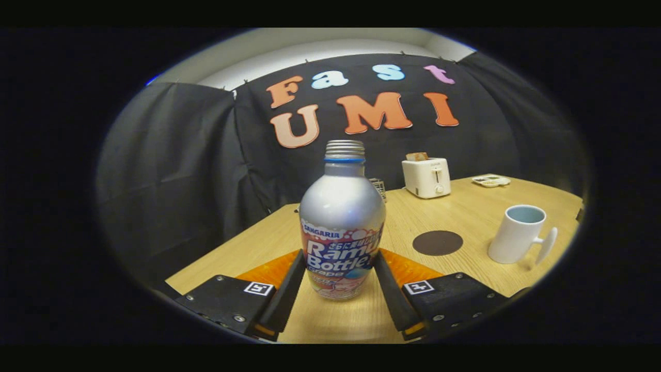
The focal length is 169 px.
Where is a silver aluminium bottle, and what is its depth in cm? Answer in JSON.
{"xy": [341, 217], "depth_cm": 10.0}
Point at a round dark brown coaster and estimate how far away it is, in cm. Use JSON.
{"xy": [437, 242], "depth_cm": 27.7}
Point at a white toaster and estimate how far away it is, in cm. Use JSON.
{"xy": [426, 177], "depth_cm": 53.3}
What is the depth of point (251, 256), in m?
0.398
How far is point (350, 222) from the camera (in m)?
0.100
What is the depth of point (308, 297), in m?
0.203
